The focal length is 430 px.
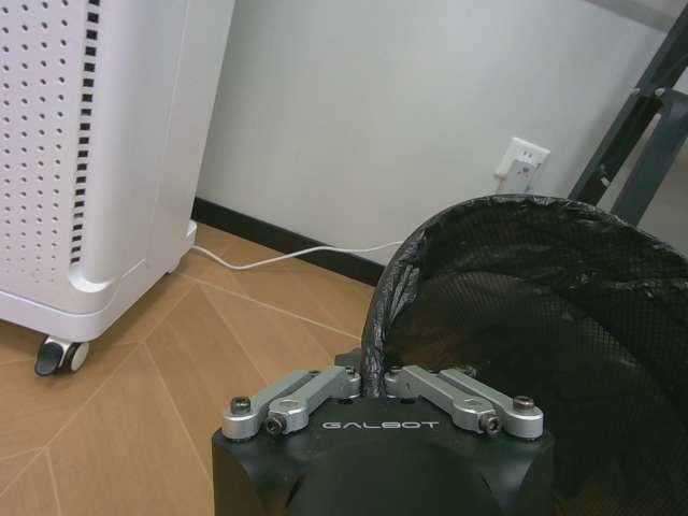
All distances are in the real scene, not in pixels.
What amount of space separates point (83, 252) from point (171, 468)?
0.265 metres

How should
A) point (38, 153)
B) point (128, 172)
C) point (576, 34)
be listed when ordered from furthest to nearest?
point (576, 34), point (128, 172), point (38, 153)

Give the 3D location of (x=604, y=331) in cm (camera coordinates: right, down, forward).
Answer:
(16.6, 4.3, 26.8)

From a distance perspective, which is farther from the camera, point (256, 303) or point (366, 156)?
point (366, 156)

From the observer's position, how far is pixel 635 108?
0.712m

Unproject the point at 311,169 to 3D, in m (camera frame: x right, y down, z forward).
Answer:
(-0.076, -0.209, 0.934)

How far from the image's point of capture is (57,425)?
47.8 cm

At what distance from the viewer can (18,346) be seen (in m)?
0.547

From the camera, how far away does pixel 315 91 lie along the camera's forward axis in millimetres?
866

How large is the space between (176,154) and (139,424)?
35.1 cm

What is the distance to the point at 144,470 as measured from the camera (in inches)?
18.49

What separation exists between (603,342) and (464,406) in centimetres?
18.0

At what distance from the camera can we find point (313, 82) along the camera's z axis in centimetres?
85.9

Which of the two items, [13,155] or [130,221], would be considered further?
[130,221]

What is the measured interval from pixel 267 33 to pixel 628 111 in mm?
680

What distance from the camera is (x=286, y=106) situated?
885 millimetres

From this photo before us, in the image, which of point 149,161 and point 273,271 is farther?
point 273,271

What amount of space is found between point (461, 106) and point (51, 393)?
0.833m

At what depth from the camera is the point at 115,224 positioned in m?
0.477

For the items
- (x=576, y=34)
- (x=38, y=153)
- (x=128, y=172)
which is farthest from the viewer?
(x=576, y=34)

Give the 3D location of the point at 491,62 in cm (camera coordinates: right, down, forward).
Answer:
(28.3, -39.0, 81.2)

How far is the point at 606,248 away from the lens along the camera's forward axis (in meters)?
0.251

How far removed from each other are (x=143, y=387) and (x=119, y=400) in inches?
1.34
